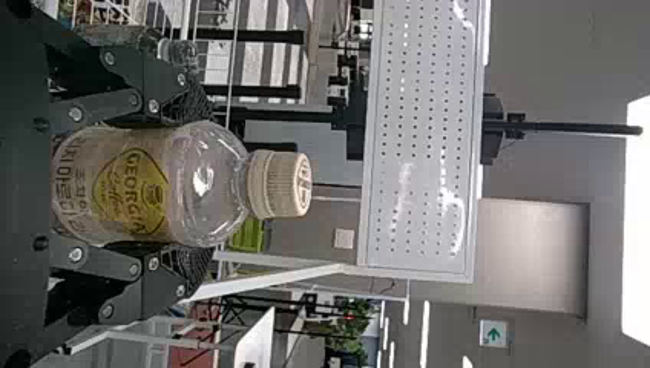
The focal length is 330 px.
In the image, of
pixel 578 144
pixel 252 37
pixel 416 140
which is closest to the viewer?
pixel 416 140

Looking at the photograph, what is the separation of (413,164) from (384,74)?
0.163 meters

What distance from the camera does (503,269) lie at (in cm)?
209.8

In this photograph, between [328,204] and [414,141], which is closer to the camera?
[414,141]

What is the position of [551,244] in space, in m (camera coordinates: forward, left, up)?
(2.082, -1.394, -0.391)

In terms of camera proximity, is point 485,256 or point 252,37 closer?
point 252,37

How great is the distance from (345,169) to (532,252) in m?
1.304

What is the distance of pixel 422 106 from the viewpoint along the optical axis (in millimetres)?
562

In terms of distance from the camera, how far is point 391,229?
55.6cm

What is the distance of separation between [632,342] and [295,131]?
2262mm

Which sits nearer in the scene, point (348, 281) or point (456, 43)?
point (456, 43)

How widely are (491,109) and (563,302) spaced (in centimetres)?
140.6

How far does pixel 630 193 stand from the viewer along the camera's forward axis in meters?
1.689

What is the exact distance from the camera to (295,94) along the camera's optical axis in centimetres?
181.6

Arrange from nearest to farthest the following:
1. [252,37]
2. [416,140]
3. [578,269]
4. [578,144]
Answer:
[416,140]
[252,37]
[578,269]
[578,144]

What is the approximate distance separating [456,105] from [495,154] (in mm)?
1110

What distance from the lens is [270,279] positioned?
0.435 metres

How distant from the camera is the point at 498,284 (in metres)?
2.094

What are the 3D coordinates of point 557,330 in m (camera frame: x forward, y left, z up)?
(2.271, -1.565, -1.019)

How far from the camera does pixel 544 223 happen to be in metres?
2.098

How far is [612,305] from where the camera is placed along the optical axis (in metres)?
1.830

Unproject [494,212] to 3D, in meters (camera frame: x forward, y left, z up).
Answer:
(2.128, -1.055, -0.191)

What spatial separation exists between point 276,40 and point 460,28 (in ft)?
4.769
